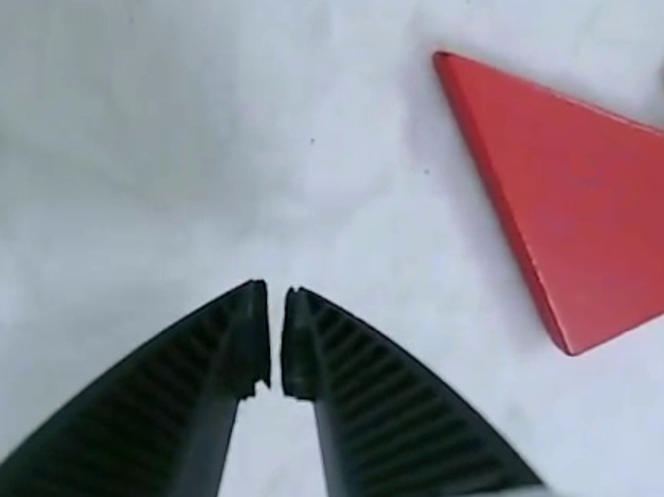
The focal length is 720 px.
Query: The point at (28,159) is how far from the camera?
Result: 142 mm
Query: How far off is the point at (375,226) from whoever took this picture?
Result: 157 mm
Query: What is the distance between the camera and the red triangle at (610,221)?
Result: 158 mm
